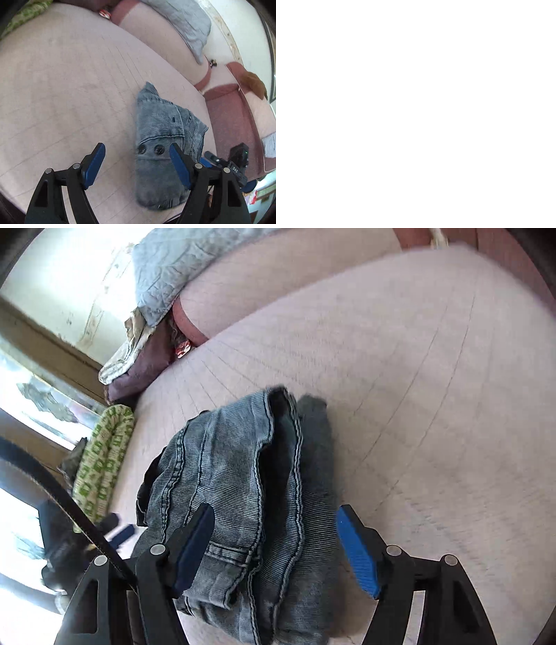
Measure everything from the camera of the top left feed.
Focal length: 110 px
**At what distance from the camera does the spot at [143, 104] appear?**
around 199 millimeters

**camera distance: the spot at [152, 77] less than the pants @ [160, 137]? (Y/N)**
N

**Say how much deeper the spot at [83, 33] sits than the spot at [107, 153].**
around 58 millimeters

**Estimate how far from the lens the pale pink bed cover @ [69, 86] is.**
around 144 millimeters

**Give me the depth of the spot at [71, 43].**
around 171 millimeters

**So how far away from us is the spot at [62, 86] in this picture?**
around 136 millimeters

